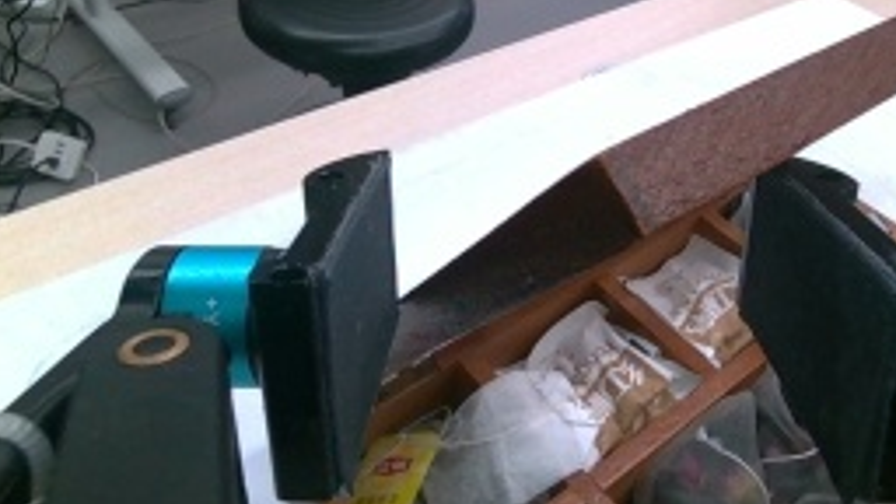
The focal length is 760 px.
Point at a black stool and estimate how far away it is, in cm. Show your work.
Pixel: (358, 8)
Edge pixels: (239, 17), (474, 17)
Span in pixels = 474 - 239 = 235 px
Real span ≈ 30.4 cm
Depth = focal length * real span / span in pixels = 760 * 30.4 / 235 = 98.3 cm
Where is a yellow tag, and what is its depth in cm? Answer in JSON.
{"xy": [397, 463], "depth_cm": 23.0}
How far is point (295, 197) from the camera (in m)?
0.38
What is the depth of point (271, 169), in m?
0.41
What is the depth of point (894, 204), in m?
0.42
